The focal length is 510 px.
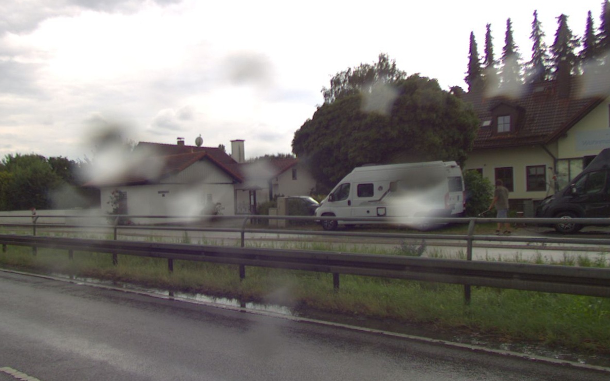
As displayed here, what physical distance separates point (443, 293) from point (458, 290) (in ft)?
0.69

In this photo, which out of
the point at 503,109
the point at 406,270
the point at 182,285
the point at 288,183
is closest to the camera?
the point at 406,270

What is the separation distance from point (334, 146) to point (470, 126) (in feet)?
20.7

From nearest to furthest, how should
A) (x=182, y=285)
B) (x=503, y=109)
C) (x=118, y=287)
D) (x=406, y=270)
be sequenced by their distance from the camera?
(x=406, y=270)
(x=182, y=285)
(x=118, y=287)
(x=503, y=109)

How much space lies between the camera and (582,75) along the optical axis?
3387 centimetres

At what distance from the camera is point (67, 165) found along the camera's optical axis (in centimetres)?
6311

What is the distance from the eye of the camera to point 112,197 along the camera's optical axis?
1357 inches

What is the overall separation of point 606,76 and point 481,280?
103 ft

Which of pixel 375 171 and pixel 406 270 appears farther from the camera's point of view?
pixel 375 171

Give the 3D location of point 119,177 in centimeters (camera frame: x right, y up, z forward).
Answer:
(-1325, 89, 3525)

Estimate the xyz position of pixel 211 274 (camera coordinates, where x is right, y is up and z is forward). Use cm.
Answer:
(-191, -168, 1030)

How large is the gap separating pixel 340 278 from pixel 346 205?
1260cm

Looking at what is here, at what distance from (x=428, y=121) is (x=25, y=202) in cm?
2946

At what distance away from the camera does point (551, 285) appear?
245 inches

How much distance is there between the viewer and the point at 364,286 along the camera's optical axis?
8650 mm

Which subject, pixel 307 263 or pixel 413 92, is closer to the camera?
pixel 307 263

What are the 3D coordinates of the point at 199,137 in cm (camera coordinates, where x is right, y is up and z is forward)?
(-1148, 555, 5475)

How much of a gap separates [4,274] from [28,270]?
1124 millimetres

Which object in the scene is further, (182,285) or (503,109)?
(503,109)

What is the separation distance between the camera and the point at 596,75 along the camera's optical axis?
33.5m

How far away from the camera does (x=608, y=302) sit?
22.8 ft

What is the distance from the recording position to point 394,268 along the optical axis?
7.27 metres

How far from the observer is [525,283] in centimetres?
636
